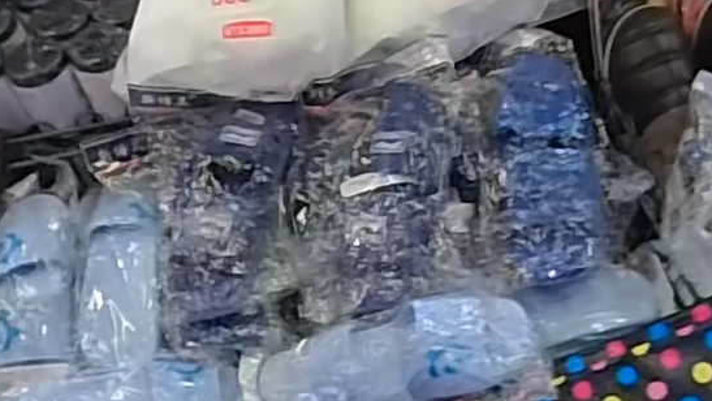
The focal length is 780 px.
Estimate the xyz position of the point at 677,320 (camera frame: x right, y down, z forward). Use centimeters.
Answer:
(31.0, 11.6, 75.7)

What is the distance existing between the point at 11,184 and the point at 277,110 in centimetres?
36.6

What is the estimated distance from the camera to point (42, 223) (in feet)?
3.215

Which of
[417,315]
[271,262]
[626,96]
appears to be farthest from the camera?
[626,96]

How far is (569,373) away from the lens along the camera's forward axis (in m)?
0.784

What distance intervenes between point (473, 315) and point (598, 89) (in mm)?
416

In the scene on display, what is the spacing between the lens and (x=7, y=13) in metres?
1.099

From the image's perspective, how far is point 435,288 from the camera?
2.784ft

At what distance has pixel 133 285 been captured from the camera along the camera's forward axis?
3.091 feet

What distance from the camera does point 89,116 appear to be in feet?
3.527

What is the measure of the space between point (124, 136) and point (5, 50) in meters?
0.195

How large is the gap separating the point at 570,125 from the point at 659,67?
0.178 meters

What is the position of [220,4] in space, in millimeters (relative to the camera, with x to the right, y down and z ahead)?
(-167, -242, 964)

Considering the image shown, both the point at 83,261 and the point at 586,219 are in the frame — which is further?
the point at 83,261

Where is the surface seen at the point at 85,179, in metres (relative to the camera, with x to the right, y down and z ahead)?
(-0.362, -0.029, 1.046)

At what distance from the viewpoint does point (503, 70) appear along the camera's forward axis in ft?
3.315

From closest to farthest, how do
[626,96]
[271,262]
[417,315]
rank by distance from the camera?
1. [417,315]
2. [271,262]
3. [626,96]

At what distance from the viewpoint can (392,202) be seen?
866mm

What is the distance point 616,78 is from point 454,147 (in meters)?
0.255

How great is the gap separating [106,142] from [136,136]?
0.042 metres

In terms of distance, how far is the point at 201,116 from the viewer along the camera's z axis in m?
1.002

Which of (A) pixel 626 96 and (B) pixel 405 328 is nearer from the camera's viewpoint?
(B) pixel 405 328

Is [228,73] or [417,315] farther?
[228,73]
